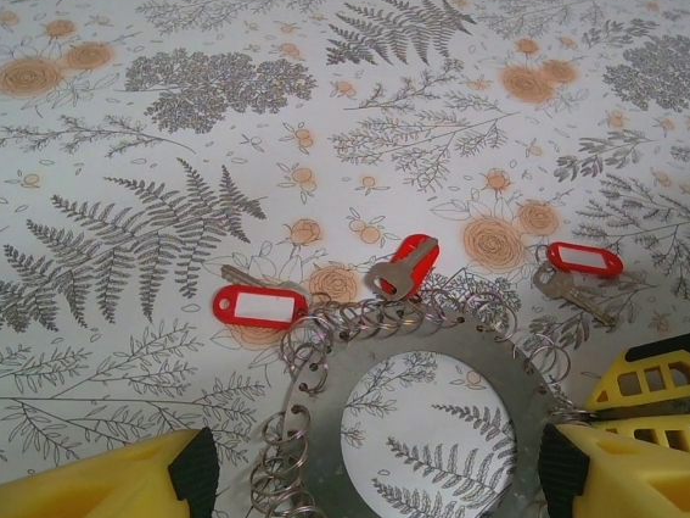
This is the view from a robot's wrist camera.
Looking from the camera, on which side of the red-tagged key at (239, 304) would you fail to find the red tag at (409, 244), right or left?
Left
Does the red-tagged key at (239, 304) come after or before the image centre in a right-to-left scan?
After
